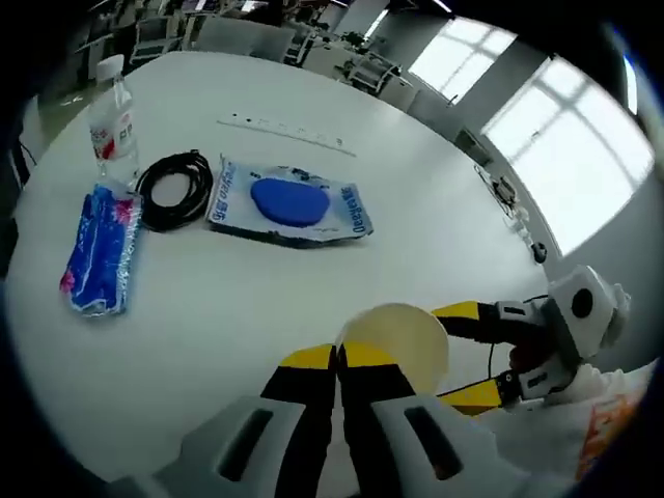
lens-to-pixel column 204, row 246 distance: 20.6 cm
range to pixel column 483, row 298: 40.8 cm
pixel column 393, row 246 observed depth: 34.2 cm
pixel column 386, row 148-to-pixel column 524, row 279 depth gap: 11.2 cm
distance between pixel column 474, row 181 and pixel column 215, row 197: 106.9 cm
